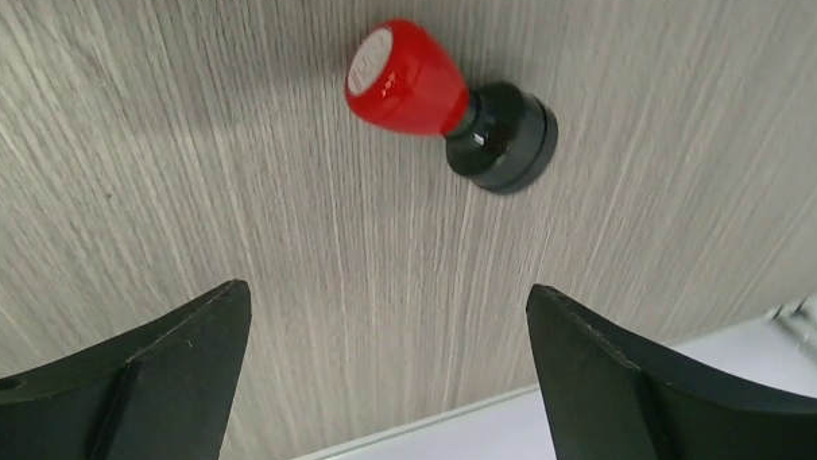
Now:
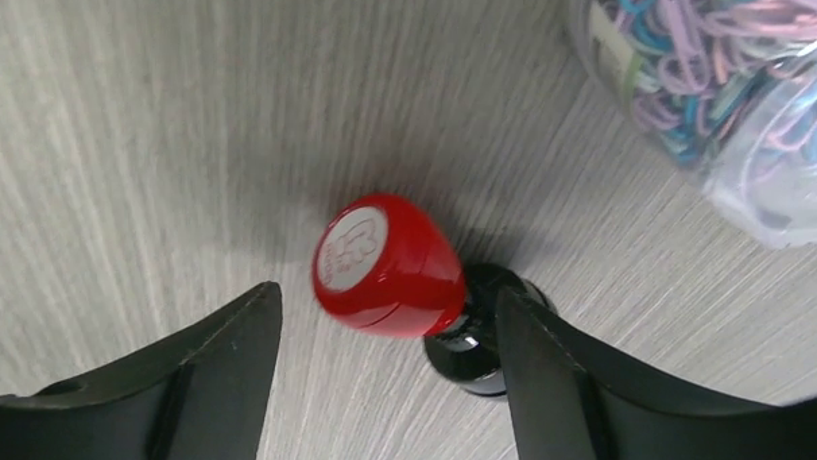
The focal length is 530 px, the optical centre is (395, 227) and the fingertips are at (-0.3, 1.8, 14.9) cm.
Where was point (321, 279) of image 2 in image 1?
[350, 88]
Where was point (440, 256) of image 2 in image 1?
[441, 60]
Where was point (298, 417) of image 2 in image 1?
[368, 311]
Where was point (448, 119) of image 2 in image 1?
out of view
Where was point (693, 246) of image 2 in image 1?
[650, 47]
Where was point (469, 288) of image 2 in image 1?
[471, 91]
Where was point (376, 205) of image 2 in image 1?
[384, 27]
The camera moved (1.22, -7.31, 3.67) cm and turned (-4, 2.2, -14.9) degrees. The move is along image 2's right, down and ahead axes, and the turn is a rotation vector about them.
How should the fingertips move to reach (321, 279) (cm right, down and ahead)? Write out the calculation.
Match in image 1: (350, 88)
Lens distortion: small
Corrected for the turn = (350, 88) rotated by (4, -2.2, 14.9) degrees = (372, 38)
Parallax in y = 38 - 279 = -241 px
Pixels from centre = 38 - 227 = -189 px
Depth = (focal length · move down - pixels from centre · move ahead) / parallax = (530 · (-7.31) - (-189) · 3.67) / (-241) = (-3874.3 - (-693.63)) / (-241) = -3180.67 / (-241) = 13.2 cm
Right of the camera = (x - centre x) · depth / focal length = (321 - 395) · 13.2 / 530 = -1.8 cm
Down from the camera = (y - centre y) · depth / focal length = (279 - 227) · 13.2 / 530 = 1.3 cm
From the fingertips = (right, down, depth) - fingertips = (-1.8, 1.3, 13.2) - (-0.3, 1.8, 14.9) = (-1.5, -0.5, -1.7) cm
Between the fingers? maybe
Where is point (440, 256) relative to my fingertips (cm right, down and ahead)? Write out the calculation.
Match in image 1: (441, 60)
Lens distortion: small
Corrected for the turn = (441, 60) rotated by (4, -2.2, 14.9) degrees = (469, 35)
Parallax in y = 35 - 256 = -221 px
Pixels from centre = 35 - 227 = -192 px
Depth = (focal length · move down - pixels from centre · move ahead) / parallax = (530 · (-7.31) - (-192) · 3.67) / (-221) = (-3874.3 - (-704.64)) / (-221) = -3169.66 / (-221) = 14.3 cm
Right of the camera = (x - centre x) · depth / focal length = (440 - 395) · 14.3 / 530 = 1.2 cm
Down from the camera = (y - centre y) · depth / focal length = (256 - 227) · 14.3 / 530 = 0.8 cm
From the fingertips = (right, down, depth) - fingertips = (1.2, 0.8, 14.3) - (-0.3, 1.8, 14.9) = (1.5, -1.0, -0.6) cm
Between the fingers? maybe
